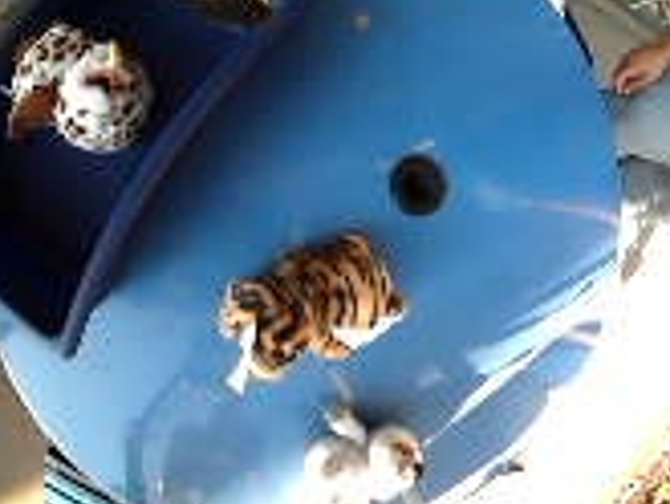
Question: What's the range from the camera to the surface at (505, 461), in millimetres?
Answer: 420 mm

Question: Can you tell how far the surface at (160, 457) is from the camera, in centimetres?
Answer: 28.3 cm

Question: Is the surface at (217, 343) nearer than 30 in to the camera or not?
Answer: yes

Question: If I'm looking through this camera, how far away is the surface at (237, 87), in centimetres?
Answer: 29.0 cm

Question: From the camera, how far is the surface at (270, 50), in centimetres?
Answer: 29.4 cm

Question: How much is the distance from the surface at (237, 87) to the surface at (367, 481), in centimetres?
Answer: 43.6 cm

